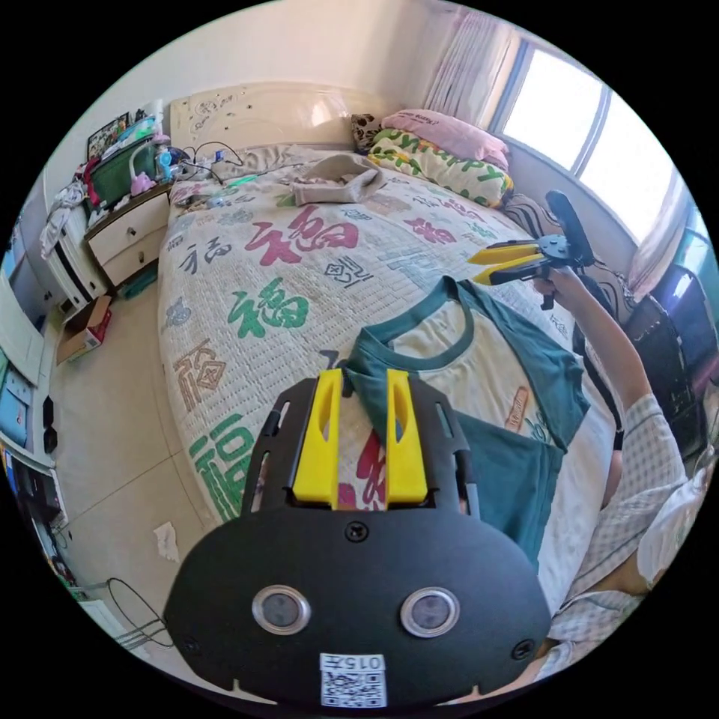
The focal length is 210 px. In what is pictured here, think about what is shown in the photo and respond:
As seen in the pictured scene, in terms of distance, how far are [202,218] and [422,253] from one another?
0.548 metres

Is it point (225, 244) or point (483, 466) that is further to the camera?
point (225, 244)

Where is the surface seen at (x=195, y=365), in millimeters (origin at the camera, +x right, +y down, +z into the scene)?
(-202, -1, 204)

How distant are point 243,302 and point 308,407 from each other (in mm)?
237

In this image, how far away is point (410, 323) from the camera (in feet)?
0.859

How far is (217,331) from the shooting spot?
8.92 inches

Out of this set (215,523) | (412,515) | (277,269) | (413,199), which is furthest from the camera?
(413,199)

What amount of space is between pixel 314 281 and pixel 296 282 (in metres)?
0.027

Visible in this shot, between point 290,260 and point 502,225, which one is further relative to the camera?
point 502,225

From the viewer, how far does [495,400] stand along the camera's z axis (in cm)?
23.9

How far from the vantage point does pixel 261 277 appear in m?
0.280

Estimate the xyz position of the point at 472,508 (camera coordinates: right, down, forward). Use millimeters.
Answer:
(36, 47, 54)

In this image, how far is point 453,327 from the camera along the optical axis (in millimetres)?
276

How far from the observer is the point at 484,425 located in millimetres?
218

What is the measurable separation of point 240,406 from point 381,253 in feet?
1.055

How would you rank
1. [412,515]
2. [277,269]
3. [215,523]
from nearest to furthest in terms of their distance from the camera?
[412,515], [215,523], [277,269]

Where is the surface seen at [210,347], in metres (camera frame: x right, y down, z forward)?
(-0.187, -0.022, 0.215)

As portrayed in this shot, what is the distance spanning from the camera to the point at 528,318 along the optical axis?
1.142 ft

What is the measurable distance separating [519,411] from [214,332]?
420mm

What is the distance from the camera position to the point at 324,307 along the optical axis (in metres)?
0.266

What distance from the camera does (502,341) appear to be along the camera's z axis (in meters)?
0.290

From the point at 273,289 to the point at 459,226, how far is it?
56.3cm

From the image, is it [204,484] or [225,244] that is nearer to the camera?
[204,484]
